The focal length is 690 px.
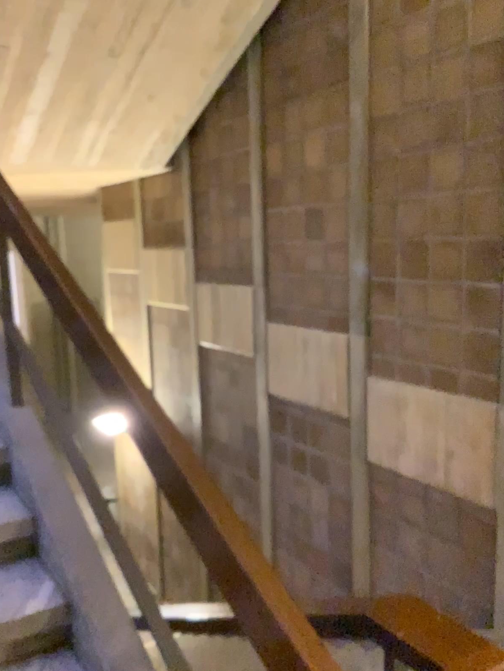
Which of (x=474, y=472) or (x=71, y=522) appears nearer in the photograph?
(x=71, y=522)

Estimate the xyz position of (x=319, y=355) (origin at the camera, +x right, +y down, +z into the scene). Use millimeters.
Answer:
(487, 142, 5001)

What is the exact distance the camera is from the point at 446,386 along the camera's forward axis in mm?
4036

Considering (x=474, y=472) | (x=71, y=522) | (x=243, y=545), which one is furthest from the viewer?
(x=474, y=472)

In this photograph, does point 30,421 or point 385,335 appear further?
point 385,335

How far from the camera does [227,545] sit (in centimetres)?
122

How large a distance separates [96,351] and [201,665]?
1756 millimetres

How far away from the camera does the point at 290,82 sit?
5019 mm

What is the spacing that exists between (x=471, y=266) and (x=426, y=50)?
1.25 meters

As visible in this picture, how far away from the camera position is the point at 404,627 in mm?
1171

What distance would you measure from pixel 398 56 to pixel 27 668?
3.69 m

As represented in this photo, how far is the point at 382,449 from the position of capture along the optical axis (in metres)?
4.56

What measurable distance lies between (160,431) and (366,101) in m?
3.46

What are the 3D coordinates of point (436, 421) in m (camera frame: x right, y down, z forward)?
(1.10, 0.51, 4.12)

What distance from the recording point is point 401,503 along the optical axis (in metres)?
4.46

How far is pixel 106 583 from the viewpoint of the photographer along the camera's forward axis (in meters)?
1.93

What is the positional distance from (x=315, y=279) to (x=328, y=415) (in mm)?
993

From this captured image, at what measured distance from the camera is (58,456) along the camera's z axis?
221 centimetres

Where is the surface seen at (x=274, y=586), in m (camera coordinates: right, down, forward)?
(0.04, 0.41, 1.12)

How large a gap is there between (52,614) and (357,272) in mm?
3175

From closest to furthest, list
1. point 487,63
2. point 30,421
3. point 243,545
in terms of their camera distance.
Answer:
point 243,545 < point 30,421 < point 487,63

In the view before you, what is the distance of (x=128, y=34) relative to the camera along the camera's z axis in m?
4.71

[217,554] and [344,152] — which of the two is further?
[344,152]
